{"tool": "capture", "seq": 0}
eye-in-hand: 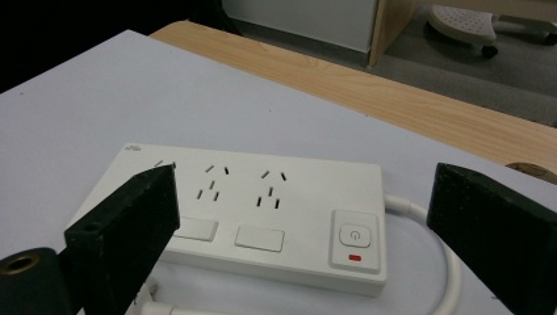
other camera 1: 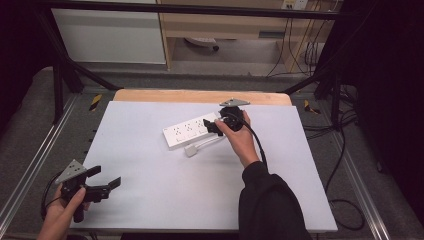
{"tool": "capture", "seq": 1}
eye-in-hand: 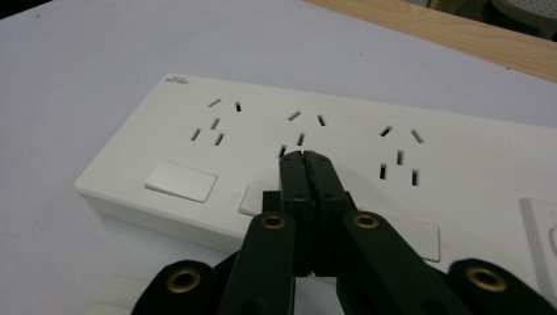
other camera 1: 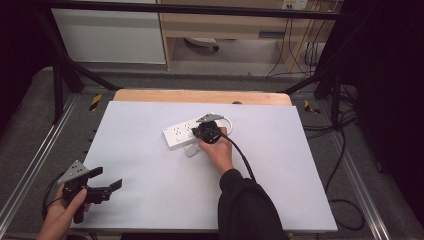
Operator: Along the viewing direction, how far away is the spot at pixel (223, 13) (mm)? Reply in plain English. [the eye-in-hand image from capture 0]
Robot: I'd estimate 1279mm.
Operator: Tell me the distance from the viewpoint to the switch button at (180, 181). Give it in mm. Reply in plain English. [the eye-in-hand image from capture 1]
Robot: It's about 122mm away.
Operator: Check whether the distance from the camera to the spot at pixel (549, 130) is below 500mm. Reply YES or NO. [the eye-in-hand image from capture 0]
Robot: YES
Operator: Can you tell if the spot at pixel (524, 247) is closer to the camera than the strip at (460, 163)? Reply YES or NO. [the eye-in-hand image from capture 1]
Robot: YES
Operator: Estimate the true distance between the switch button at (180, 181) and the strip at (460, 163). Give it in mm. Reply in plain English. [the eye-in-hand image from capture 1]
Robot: Looks like 118mm.
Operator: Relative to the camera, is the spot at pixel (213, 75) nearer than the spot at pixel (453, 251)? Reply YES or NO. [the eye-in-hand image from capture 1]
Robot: NO
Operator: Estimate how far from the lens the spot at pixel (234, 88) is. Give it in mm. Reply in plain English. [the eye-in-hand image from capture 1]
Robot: Approximately 159mm.
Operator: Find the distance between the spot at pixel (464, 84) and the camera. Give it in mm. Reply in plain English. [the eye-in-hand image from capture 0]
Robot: The spot at pixel (464, 84) sits about 1249mm away.
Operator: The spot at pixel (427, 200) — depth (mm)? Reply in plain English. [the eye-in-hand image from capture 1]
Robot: Looks like 109mm.
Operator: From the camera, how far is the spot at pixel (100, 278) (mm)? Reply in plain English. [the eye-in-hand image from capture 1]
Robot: About 124mm.
